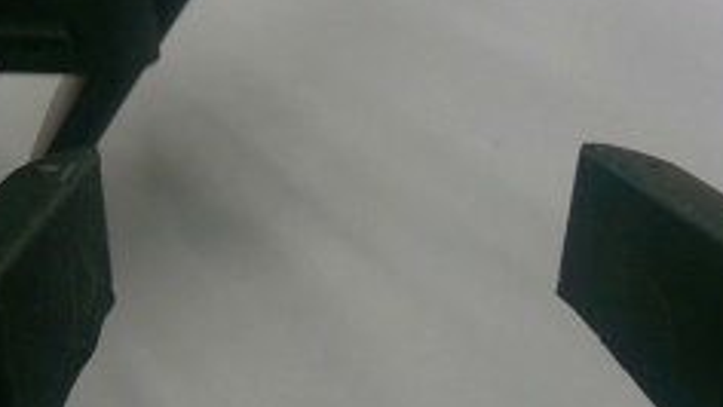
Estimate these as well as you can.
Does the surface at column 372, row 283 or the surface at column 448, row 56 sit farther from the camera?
The surface at column 448, row 56
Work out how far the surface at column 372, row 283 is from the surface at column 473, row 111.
8.3 centimetres
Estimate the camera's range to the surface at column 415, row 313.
23.7 centimetres
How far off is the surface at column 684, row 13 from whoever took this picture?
27.8 centimetres
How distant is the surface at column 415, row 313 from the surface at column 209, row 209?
10.0 centimetres
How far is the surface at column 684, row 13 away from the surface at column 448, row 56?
9.2 centimetres
